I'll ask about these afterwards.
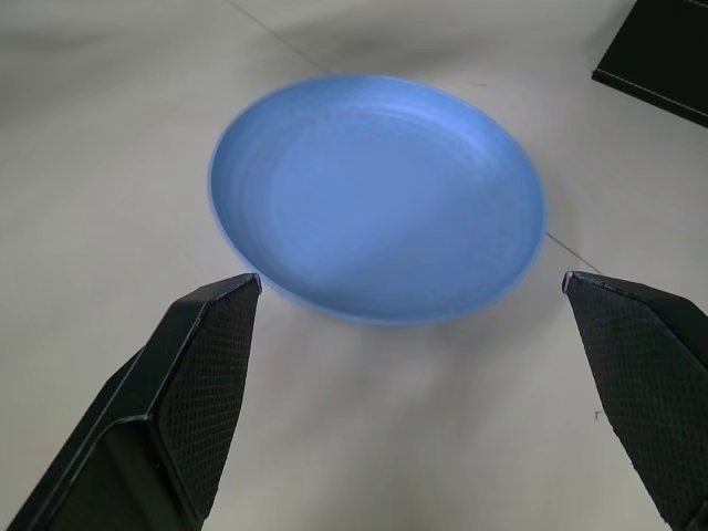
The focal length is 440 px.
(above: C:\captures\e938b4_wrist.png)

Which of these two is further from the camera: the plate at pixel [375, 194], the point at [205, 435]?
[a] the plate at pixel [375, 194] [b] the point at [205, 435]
[a]
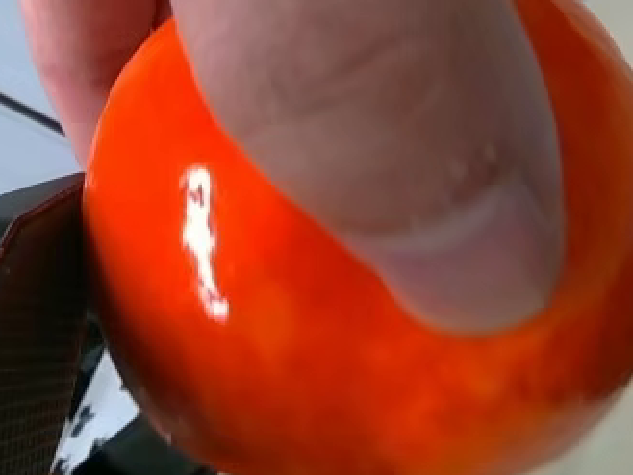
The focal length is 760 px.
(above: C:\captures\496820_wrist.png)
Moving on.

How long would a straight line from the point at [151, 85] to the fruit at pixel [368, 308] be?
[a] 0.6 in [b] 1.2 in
[b]
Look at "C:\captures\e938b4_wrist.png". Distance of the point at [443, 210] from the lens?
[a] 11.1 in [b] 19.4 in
[a]
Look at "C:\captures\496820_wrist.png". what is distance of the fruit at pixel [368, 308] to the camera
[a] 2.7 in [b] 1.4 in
[a]
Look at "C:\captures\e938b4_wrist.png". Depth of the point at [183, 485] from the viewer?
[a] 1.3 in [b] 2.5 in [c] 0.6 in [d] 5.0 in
[b]
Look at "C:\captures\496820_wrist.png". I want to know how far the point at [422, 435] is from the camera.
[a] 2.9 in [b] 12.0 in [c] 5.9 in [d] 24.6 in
[a]
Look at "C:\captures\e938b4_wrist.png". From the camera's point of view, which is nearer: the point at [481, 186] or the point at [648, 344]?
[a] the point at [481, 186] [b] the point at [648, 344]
[b]
